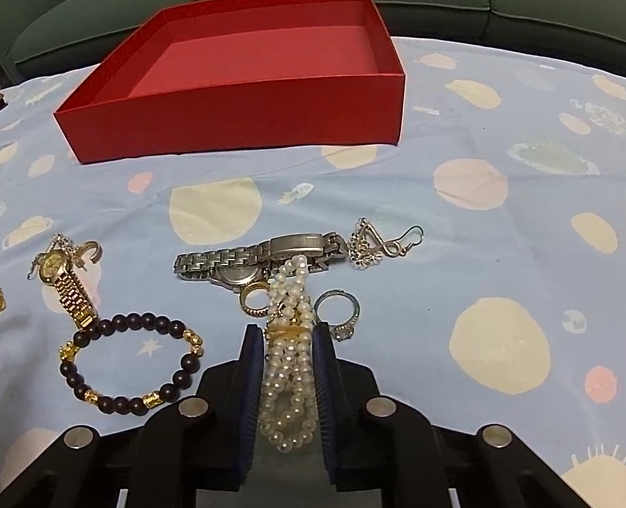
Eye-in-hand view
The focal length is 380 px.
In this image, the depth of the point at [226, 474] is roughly 6.5 cm.
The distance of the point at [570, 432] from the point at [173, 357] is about 17.6 cm.
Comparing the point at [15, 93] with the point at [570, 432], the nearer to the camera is the point at [570, 432].
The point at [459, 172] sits 21.7 cm from the camera.
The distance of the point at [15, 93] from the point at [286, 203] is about 50.7 cm.
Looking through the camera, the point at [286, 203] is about 20.7 cm away.
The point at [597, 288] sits 15.9 cm from the camera.
